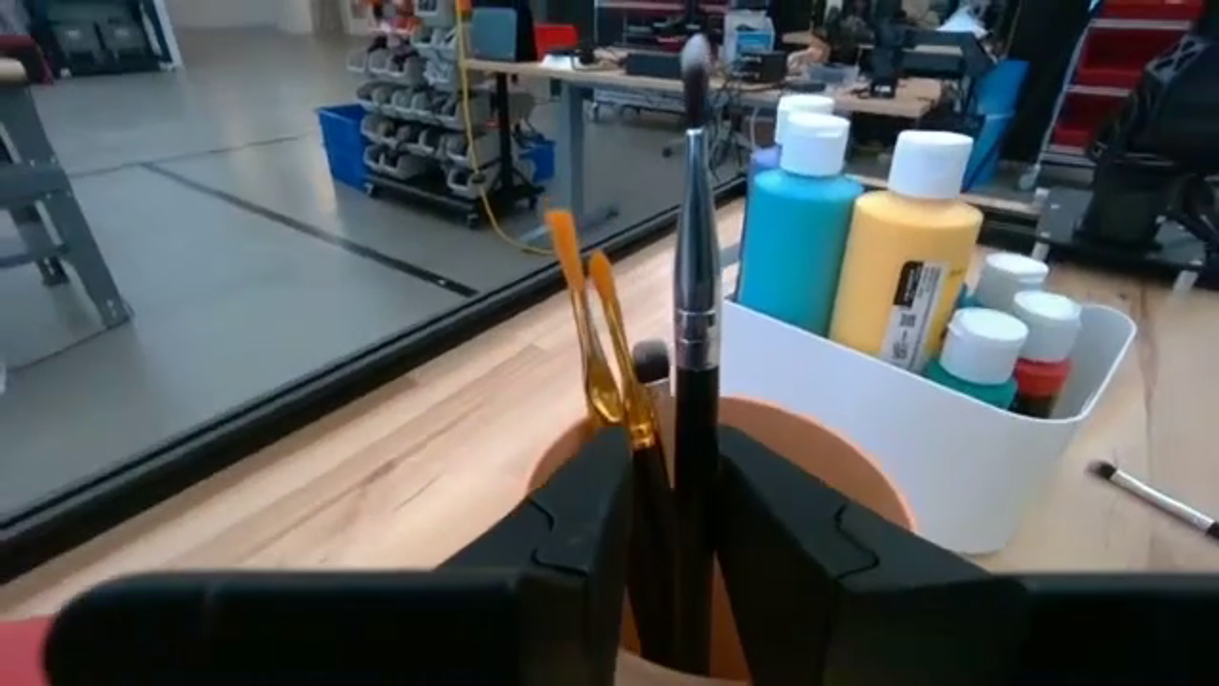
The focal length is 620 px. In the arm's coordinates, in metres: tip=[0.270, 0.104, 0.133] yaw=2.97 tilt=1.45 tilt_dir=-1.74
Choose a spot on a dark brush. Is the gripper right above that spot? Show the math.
Dark brush: at (690, 343)
Going straight down, the gripper lands at: (671, 456)
Gap right in the image ≈ 0.000 m
Gap up in the image ≈ -0.006 m (as if seen from straight overhead; perspective puts the point's pixel above the landing spot)
Image right, in the arm's axes = (cos(yaw), sin(yaw)) = (cos(2.97), sin(2.97)) = (-0.985, 0.171)
Image up, in the arm's axes = (-sin(yaw), cos(yaw)) = (-0.171, -0.985)
Move = gap right × image right + gap up × image up = 0.000 × (-0.985, 0.171) + (-0.006) × (-0.171, -0.985) = (0.001, 0.006) m
New position = tip + move = (0.270, 0.104) + (0.001, 0.006) = (0.271, 0.110) m
Length of the move = √(0.001² + 0.006²) = 0.006 m
Lined up (within 0.02 m)? 0.006 < 0.02, so yes
